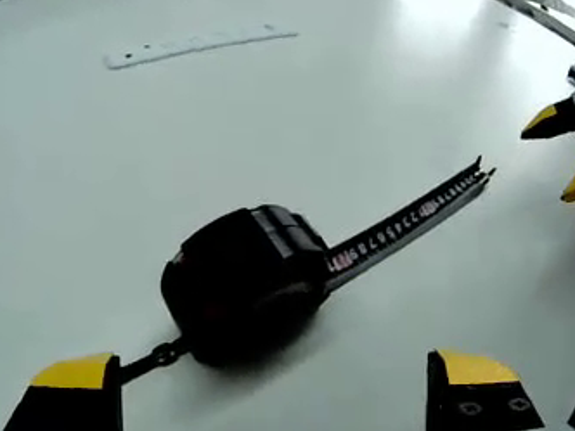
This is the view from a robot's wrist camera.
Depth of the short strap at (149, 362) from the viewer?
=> Its depth is about 0.189 m.
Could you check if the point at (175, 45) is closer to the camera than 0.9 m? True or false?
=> True
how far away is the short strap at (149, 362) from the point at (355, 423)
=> Looks like 0.121 m.
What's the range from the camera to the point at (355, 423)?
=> Somewhere near 0.183 m.
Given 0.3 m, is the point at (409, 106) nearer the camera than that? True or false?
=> False
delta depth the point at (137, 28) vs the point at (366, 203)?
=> Approximately 0.169 m.
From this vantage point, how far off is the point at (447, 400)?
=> 0.081 m, roughly.
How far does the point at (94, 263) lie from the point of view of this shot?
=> 0.223 m from the camera.
